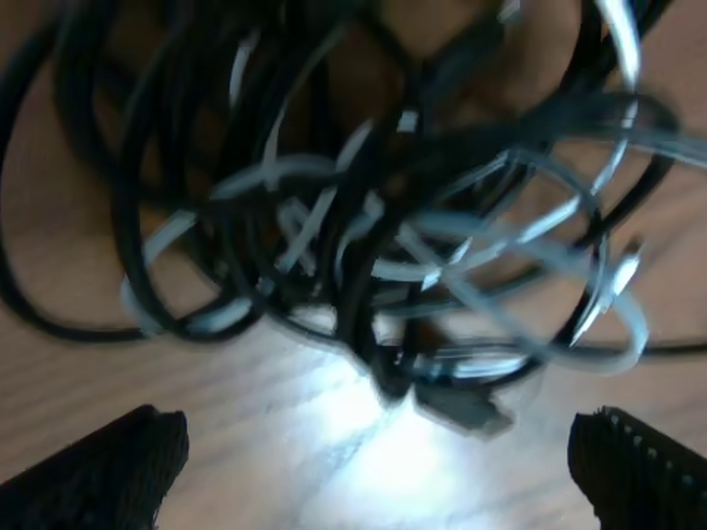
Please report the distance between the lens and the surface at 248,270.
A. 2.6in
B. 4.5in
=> B
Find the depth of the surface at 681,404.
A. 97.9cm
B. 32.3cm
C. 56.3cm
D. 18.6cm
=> D
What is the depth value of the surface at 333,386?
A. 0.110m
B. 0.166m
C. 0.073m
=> B
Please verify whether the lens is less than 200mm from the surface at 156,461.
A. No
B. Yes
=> B
